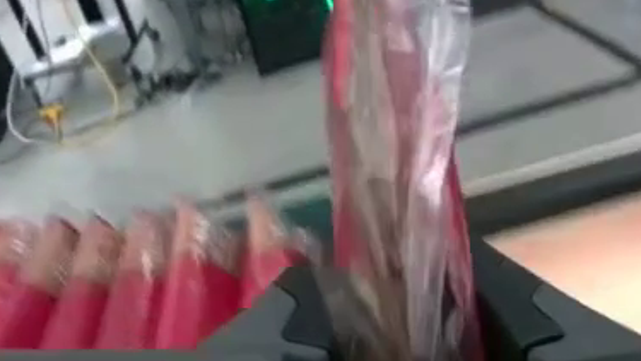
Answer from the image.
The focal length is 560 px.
The real-world distance between the spot at pixel 211,62 and the spot at pixel 638,271 is approximately 2.77 m.
Of the spot at pixel 211,62 and the spot at pixel 638,271, the camera is closer to the spot at pixel 638,271.
The depth of the spot at pixel 554,38 exceeds that of the spot at pixel 537,110 by 0.40 m.
Relative to the spot at pixel 573,276, the spot at pixel 132,178 is further back by 1.84 m.
The real-world distance between the spot at pixel 537,110 and the spot at pixel 554,38 is approximately 0.58 m.
The distance from the camera to the spot at pixel 544,12 is 2.46 m.
